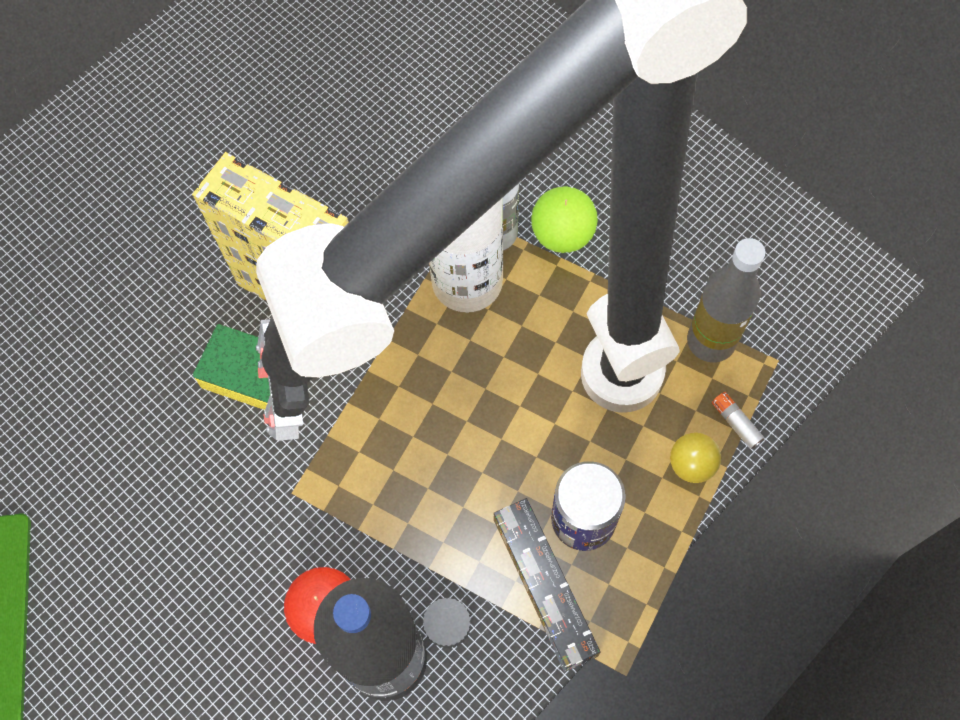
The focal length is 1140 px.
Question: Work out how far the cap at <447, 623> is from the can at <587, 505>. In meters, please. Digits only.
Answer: 0.20

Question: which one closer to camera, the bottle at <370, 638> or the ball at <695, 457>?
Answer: bottle

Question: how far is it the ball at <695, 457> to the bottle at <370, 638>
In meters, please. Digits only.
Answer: 0.45

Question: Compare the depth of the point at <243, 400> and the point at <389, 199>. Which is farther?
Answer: point at <243, 400>

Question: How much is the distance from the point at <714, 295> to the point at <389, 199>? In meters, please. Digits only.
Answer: 0.58

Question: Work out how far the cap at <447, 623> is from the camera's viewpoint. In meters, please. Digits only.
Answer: 1.23

